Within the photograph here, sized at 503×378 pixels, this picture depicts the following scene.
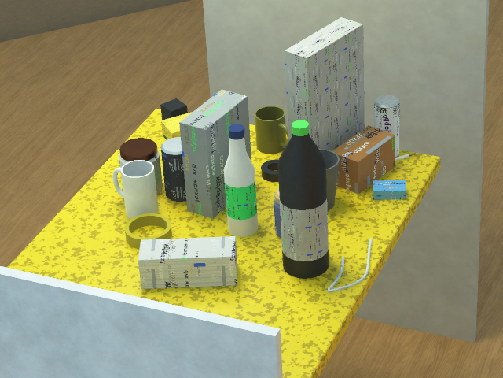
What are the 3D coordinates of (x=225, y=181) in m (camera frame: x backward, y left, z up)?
(-2.784, 0.051, 0.015)

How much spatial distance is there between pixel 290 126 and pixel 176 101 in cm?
38.2

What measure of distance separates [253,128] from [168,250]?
1.900 ft

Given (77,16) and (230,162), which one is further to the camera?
(77,16)

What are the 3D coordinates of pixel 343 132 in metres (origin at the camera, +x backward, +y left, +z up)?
(-2.999, -0.194, 0.118)

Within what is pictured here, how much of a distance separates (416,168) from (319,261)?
1.398ft

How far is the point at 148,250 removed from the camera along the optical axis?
2.69 m

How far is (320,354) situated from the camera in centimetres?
251.1

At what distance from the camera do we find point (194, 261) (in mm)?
2665

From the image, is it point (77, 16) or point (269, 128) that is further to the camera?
point (77, 16)

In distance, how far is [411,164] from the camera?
302.0 cm

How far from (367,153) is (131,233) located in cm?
51.0

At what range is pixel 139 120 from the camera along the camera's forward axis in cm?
471.6

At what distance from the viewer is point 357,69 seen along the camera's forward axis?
9.711ft

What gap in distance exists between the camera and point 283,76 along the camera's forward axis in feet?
11.38

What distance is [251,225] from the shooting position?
282.2 cm

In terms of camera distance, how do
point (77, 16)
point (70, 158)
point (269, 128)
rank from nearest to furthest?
point (269, 128) < point (70, 158) < point (77, 16)

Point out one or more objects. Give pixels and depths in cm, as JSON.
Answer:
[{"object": "cube", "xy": [173, 109], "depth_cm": 318.9}, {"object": "bottle", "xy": [240, 186], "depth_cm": 276.6}]
